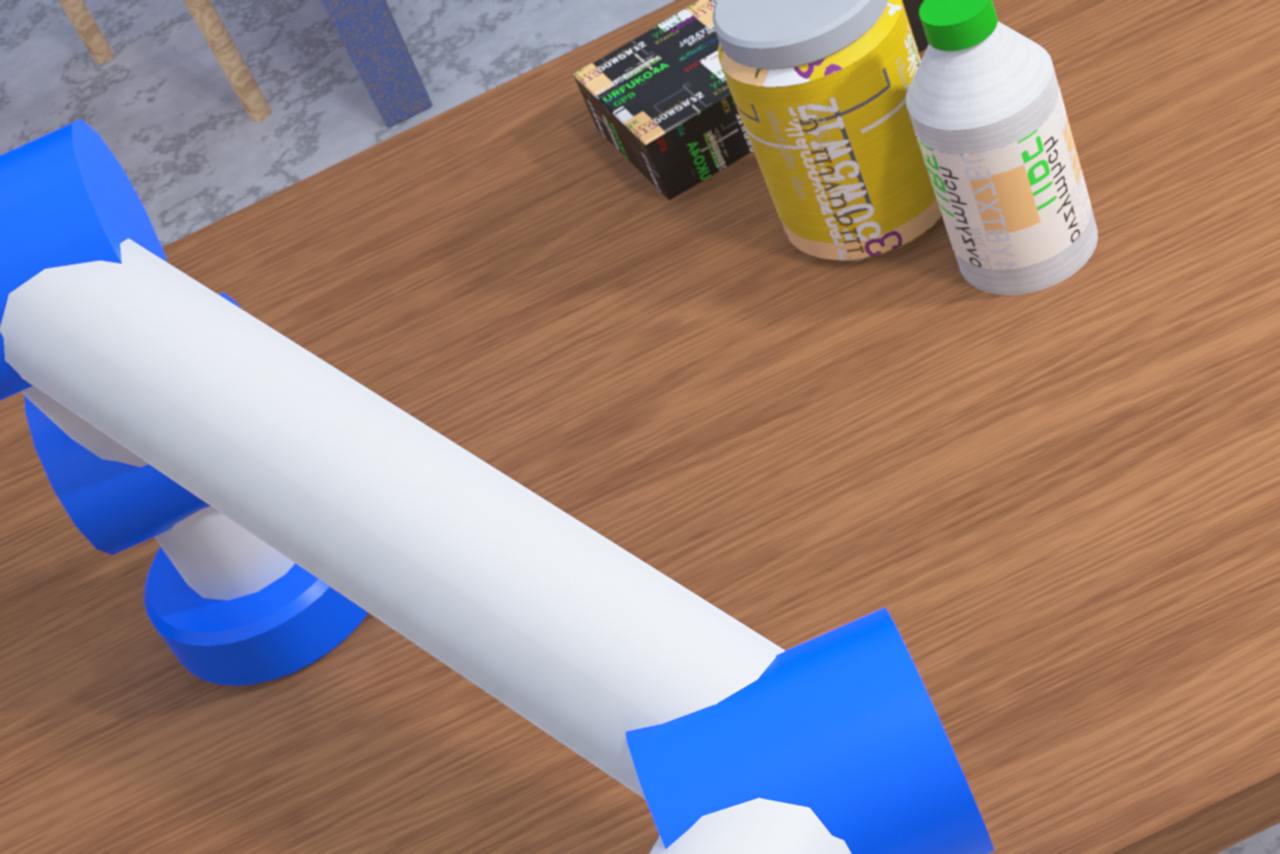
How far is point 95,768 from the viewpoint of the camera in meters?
0.96

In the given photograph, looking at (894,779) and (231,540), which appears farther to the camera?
(231,540)

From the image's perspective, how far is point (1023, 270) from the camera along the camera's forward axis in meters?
0.97

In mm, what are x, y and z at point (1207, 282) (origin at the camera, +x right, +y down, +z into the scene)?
(241, -61, 941)

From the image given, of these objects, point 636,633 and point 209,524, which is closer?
point 636,633

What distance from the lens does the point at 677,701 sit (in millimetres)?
670

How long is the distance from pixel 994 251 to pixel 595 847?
31.7cm

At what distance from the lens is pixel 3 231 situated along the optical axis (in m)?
0.77

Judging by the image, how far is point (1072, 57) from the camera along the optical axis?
3.578ft

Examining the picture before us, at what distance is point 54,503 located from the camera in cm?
111.5

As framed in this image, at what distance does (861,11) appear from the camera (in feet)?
3.13

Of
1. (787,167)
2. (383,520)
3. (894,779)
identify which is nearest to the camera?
(894,779)

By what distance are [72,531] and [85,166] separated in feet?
1.15

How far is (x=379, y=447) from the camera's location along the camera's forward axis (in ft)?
2.37

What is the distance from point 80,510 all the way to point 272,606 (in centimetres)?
9.4

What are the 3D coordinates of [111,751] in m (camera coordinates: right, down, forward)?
(-0.230, 0.141, 0.966)

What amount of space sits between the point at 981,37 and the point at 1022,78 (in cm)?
2.5
